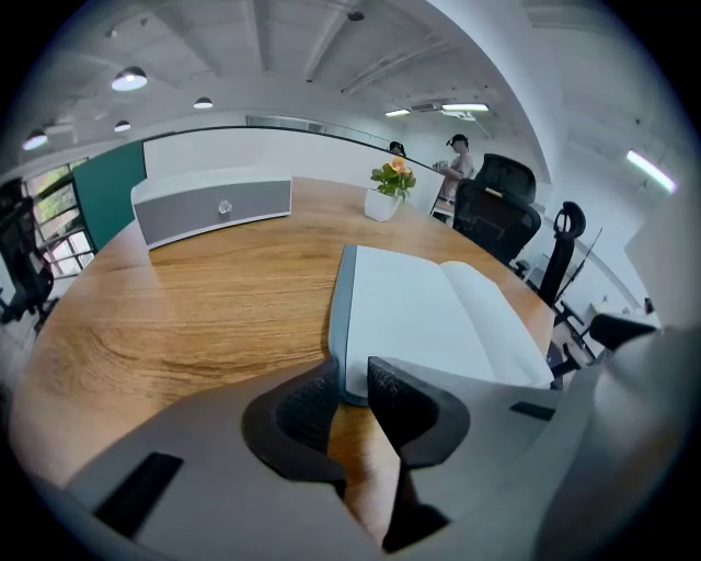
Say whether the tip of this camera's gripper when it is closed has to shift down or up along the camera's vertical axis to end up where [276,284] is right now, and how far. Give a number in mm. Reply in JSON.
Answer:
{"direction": "up", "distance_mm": 48}

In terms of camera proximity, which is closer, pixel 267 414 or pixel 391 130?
pixel 267 414

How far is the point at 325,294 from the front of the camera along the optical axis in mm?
173

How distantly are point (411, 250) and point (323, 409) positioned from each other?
0.998 ft

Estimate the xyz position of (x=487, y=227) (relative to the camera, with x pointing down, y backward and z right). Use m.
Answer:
(-0.283, -0.734, 0.756)

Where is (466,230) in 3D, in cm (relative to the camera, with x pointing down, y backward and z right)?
(-29.8, -87.9, 71.4)

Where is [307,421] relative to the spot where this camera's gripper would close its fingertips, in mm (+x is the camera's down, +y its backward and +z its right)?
(13, 48, -28)

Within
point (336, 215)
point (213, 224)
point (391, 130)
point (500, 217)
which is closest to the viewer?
point (213, 224)

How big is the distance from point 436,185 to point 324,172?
827mm

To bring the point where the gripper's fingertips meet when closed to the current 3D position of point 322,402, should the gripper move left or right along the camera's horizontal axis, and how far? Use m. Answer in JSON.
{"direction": "left", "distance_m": 0.022}

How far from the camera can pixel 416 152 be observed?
423.3 cm

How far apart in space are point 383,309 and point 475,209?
0.999 metres

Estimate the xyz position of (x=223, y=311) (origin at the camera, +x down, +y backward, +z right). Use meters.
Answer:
(0.030, -0.127, -0.113)

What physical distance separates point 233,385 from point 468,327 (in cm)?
23.2

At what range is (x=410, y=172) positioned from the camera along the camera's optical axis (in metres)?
0.330

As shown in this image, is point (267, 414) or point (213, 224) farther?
point (213, 224)

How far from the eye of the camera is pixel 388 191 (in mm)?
356

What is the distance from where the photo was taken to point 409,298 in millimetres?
186

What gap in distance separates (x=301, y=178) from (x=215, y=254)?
0.755 meters

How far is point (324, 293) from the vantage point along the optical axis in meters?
0.174

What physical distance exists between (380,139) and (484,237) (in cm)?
588.4

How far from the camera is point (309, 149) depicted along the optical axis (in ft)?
2.254

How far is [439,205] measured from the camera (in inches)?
62.26

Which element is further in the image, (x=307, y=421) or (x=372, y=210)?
(x=372, y=210)

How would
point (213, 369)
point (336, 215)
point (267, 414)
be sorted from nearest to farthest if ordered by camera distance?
1. point (267, 414)
2. point (213, 369)
3. point (336, 215)

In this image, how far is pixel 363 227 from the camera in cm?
35.2

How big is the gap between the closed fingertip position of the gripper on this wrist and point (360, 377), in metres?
0.024
